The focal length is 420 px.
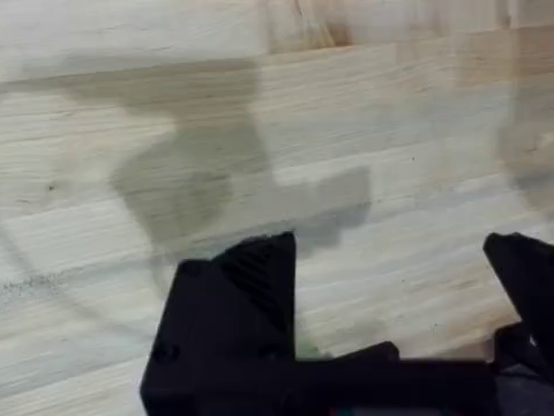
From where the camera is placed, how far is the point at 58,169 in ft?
1.03

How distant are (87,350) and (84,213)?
0.377ft

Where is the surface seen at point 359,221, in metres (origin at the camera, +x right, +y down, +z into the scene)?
(0.077, 0.012, 0.390)

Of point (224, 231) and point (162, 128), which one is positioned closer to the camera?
point (162, 128)

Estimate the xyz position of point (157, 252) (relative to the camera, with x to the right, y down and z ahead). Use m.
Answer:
(-0.097, 0.036, 0.346)

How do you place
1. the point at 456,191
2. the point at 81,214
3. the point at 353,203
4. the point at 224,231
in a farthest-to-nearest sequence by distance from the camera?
the point at 456,191
the point at 353,203
the point at 224,231
the point at 81,214

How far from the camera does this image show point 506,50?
1.293ft

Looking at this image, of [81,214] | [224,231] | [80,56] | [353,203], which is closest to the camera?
[80,56]

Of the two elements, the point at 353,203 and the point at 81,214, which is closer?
the point at 81,214

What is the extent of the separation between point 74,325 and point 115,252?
67 mm

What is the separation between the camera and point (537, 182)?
43.8 cm

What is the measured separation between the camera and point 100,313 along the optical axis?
345mm

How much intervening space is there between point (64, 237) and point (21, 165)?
0.06 meters

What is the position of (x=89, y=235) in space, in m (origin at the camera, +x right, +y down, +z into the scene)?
(-0.144, 0.021, 0.329)

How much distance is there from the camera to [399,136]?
383mm

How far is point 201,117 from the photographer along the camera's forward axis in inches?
13.10

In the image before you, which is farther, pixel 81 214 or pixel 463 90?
pixel 463 90

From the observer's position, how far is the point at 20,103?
29.9 cm

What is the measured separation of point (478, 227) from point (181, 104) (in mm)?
317

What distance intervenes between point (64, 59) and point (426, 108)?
0.979 feet

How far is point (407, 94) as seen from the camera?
37.6 centimetres

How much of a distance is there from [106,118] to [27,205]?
8.5 centimetres

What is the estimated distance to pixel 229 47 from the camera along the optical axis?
12.89 inches
